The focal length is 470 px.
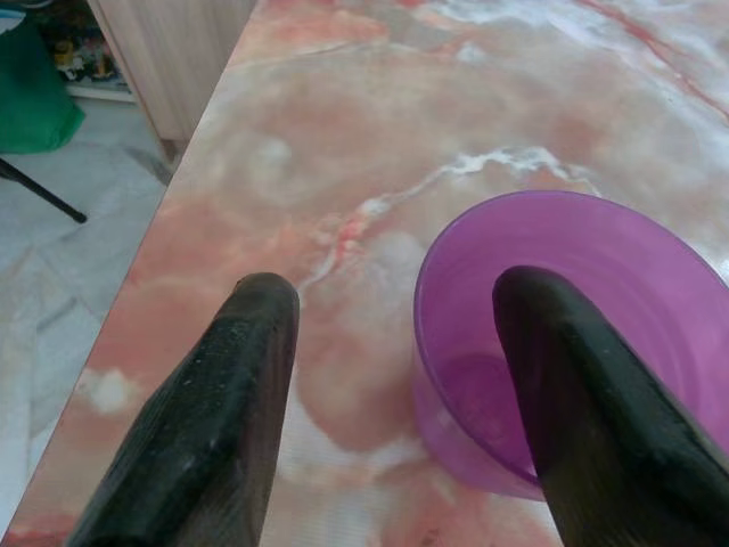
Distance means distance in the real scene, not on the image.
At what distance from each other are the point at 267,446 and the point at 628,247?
10.5 cm

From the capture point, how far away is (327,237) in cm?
21.1

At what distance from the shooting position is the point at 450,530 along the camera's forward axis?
5.86 inches

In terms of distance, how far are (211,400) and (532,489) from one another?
60 millimetres

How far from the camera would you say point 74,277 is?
1051mm

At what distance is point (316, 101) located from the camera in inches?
10.38

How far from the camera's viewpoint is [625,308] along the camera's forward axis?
0.432 ft

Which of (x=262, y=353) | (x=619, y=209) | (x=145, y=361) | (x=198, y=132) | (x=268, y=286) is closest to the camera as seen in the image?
(x=262, y=353)

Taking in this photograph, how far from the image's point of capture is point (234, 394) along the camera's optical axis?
0.064 metres

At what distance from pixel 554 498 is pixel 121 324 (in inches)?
6.65

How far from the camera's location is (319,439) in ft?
0.532

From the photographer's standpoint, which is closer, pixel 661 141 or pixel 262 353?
pixel 262 353

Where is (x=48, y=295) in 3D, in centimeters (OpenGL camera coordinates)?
(-71.0, -5.5, -102.4)

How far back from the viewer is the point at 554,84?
282 mm

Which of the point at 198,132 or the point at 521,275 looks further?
the point at 198,132

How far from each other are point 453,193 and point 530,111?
0.083m

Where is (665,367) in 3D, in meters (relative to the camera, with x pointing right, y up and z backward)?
(0.081, -0.026, -0.124)

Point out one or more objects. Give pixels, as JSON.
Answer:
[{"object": "cup", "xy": [467, 302]}]
